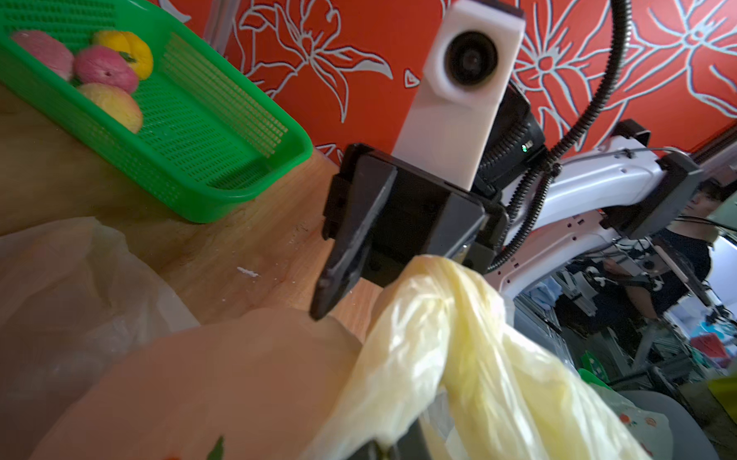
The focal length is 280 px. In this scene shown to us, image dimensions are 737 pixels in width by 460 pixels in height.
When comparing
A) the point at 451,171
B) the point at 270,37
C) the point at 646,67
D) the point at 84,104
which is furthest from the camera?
the point at 270,37

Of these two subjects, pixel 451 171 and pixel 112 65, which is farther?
pixel 112 65

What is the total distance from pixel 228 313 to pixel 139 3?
1.621 feet

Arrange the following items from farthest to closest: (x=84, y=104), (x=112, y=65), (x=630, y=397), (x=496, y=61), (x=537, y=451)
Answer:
(x=630, y=397)
(x=112, y=65)
(x=84, y=104)
(x=496, y=61)
(x=537, y=451)

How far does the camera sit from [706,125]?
521mm

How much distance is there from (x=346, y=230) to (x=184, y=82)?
0.56 meters

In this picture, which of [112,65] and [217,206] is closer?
[217,206]

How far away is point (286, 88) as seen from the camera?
0.73m

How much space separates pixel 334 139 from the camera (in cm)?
76.1

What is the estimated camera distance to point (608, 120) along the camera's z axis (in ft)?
1.85

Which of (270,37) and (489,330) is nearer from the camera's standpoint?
(489,330)

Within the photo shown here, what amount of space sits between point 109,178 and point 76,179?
0.093 ft

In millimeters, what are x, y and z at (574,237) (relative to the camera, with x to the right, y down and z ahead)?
(292, 9, 378)

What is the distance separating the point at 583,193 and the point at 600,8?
44.5cm

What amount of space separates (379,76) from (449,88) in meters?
0.58

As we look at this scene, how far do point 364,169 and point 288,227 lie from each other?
364 mm

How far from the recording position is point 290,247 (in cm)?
46.8

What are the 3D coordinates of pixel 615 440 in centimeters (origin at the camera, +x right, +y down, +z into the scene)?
(6.4, 5.1, 7.1)

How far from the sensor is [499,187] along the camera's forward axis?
0.738 ft

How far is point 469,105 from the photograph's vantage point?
142 millimetres

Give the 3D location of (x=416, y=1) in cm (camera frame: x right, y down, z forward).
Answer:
(10.0, -44.6, 55.9)

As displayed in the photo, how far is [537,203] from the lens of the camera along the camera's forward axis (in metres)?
0.23

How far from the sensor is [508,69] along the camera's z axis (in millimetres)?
128
